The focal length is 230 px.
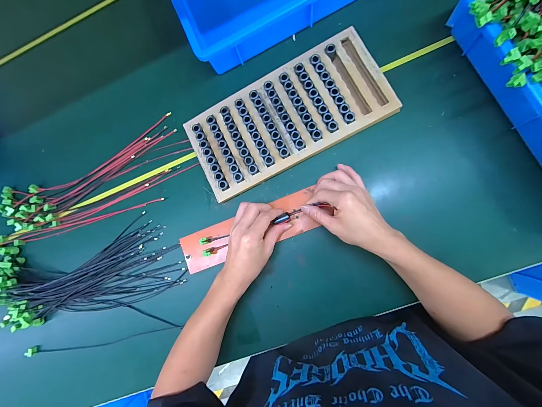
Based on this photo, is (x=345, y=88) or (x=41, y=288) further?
(x=41, y=288)

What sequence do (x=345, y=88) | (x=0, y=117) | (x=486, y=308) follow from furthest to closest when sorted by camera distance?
(x=0, y=117) → (x=345, y=88) → (x=486, y=308)

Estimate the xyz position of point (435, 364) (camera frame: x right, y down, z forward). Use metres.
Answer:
(0.181, 0.176, 0.255)

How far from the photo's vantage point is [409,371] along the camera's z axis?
0.822ft

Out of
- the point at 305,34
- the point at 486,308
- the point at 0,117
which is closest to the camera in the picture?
the point at 486,308

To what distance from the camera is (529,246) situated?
36.8 cm

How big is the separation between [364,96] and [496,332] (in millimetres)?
383

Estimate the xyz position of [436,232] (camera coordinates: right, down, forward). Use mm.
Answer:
(285, 50, 400)

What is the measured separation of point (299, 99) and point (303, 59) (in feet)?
0.256

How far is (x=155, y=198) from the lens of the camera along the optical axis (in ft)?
1.556

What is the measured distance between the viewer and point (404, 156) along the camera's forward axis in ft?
1.351

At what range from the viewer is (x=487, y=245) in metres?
0.382

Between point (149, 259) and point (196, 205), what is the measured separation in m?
0.142

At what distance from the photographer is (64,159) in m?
0.530

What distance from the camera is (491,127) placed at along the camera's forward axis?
1.240 ft

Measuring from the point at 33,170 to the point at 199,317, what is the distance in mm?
539

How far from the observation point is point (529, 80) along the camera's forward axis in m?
0.308

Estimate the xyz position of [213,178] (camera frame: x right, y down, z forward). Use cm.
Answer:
(-10.8, -4.7, 43.4)

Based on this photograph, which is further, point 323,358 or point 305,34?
point 305,34

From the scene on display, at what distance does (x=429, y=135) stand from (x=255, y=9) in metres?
0.411

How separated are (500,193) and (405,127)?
183mm

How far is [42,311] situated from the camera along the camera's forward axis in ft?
1.548

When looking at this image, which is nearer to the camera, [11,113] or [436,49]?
[436,49]
